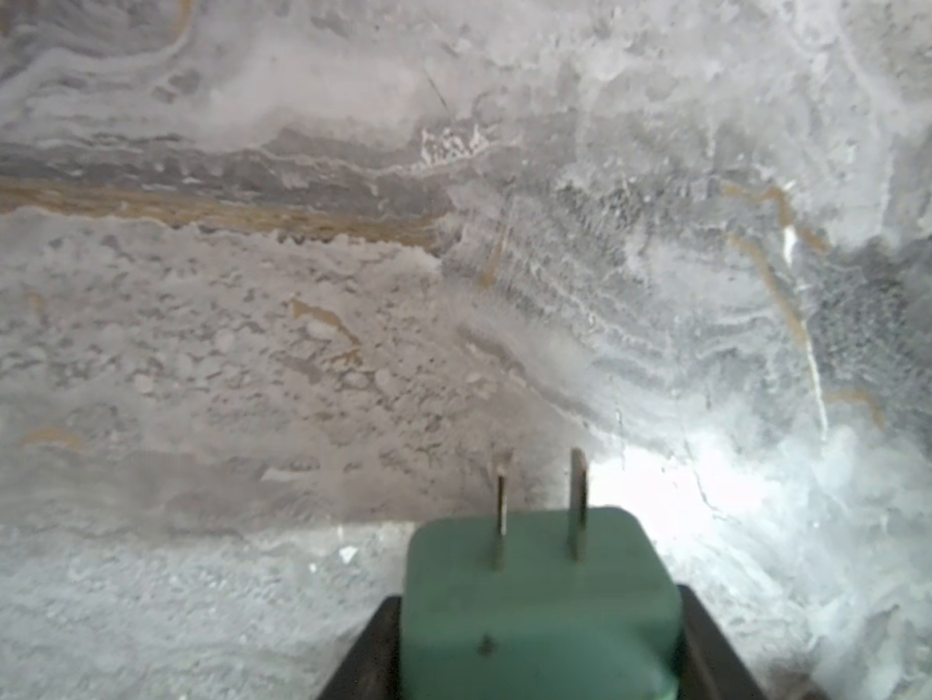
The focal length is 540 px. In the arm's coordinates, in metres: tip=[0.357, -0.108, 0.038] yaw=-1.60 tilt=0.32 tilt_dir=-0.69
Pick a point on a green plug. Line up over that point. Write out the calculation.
Green plug: at (542, 614)
Spot straight below the gripper: (538, 609)
Error right in the picture: about -0.003 m
Error up in the picture: about 0.015 m
Picture right, in the arm's axes = (cos(yaw), sin(yaw)) = (cos(-1.60), sin(-1.60)) = (-0.029, -1.000)
Picture up, in the arm's axes = (-sin(yaw), cos(yaw)) = (1.000, -0.029)
Move = error right * picture right + error up * picture up = -0.003 * (-0.029, -1.000) + 0.015 * (1.000, -0.029) = (0.015, 0.003) m
New position = tip + move = (0.357, -0.108) + (0.015, 0.003) = (0.372, -0.105) m
Distance to move = sqrt(0.015^2 + 0.003^2) = 0.015 m
Already lined up (within 0.02 m)? 0.015 < 0.02, so yes
